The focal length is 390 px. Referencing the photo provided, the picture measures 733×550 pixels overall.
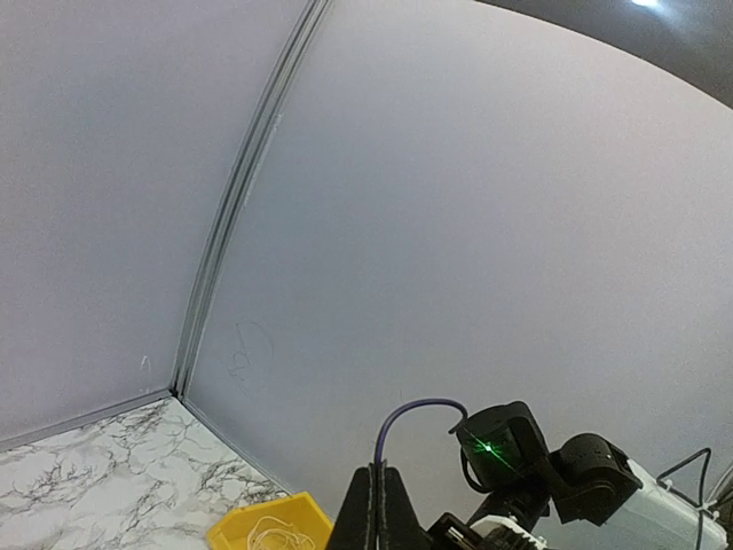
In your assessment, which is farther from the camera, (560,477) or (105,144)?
(105,144)

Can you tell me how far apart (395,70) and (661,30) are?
1642mm

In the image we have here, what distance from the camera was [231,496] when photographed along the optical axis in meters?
0.574

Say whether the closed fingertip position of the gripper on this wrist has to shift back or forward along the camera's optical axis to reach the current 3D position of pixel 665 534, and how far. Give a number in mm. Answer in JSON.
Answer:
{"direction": "forward", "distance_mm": 158}

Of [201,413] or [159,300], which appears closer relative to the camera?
[159,300]

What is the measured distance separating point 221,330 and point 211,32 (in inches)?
22.03

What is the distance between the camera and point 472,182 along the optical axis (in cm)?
54.9

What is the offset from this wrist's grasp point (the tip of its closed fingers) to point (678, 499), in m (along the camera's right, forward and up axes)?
(0.312, 0.175, -0.168)

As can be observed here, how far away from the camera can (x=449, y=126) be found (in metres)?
0.556

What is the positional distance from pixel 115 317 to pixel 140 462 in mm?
258

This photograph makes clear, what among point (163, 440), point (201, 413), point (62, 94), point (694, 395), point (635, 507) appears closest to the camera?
point (635, 507)

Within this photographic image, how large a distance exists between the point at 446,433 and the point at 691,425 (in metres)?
0.405

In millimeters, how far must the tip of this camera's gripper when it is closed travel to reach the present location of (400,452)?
571

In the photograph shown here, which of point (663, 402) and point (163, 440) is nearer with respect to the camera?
point (663, 402)

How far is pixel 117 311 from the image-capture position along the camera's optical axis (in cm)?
57.3

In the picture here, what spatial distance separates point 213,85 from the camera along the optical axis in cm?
54.8

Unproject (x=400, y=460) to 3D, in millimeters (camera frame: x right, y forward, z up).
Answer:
(45, 613, -302)

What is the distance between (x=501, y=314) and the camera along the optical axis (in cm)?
54.5

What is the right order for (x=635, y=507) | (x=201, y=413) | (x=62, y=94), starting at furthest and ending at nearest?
1. (x=201, y=413)
2. (x=62, y=94)
3. (x=635, y=507)

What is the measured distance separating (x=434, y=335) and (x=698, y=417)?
454mm

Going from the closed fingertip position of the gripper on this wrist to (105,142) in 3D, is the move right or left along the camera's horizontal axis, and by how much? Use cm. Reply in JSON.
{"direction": "left", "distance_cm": 37.7}

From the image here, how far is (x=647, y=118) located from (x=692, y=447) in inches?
20.10

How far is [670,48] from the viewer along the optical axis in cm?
122.6

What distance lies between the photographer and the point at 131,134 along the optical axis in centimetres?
46.1

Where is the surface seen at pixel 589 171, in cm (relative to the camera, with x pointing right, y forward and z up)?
(30.9, 48.1, 16.0)

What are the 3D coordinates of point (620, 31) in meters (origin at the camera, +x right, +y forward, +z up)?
(1.180, 1.321, 1.202)

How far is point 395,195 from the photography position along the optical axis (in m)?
0.596
